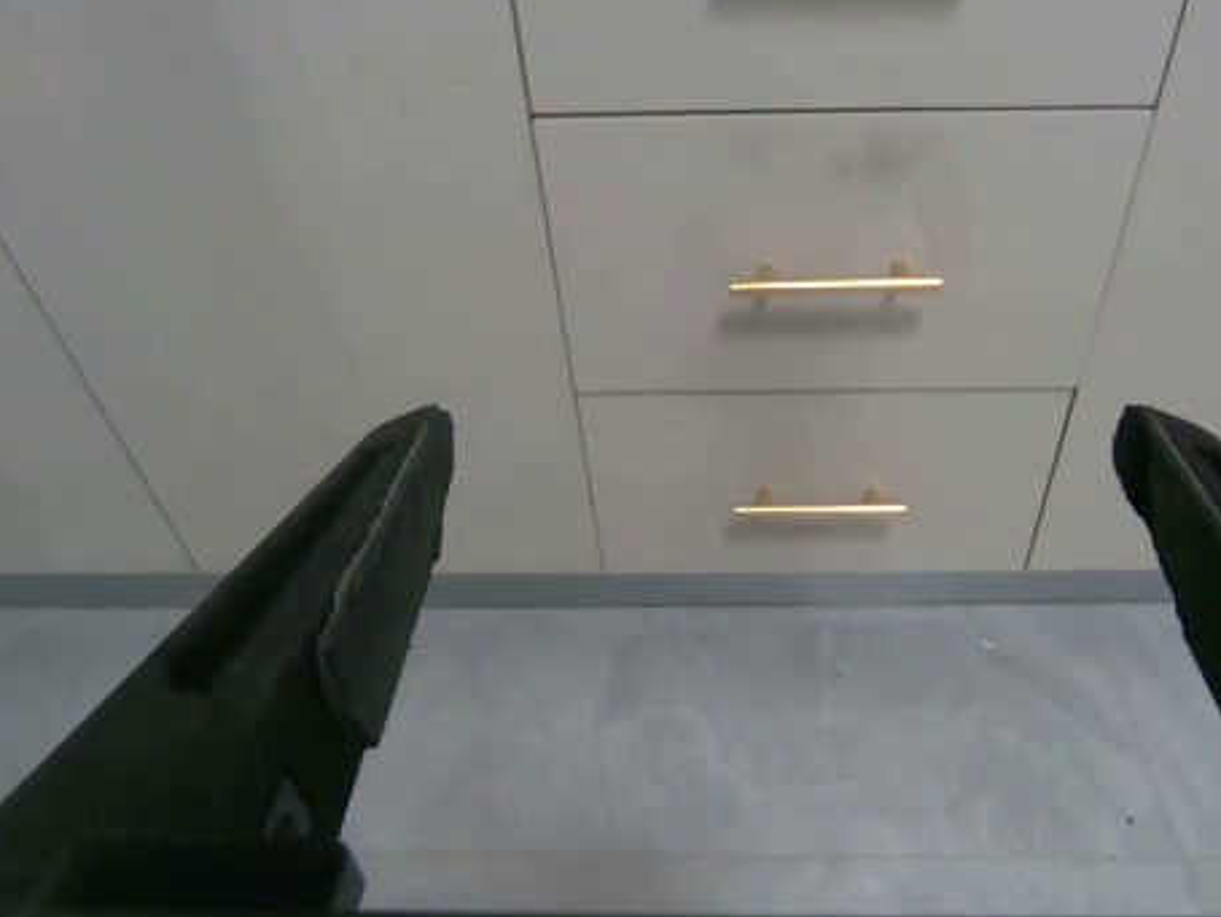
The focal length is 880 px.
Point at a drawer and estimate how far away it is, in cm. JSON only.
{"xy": [953, 450], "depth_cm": 71.6}
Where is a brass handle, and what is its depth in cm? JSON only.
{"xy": [894, 286], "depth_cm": 60.8}
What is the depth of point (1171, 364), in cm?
65.6
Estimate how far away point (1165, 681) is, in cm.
83.2
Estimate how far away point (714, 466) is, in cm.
73.3
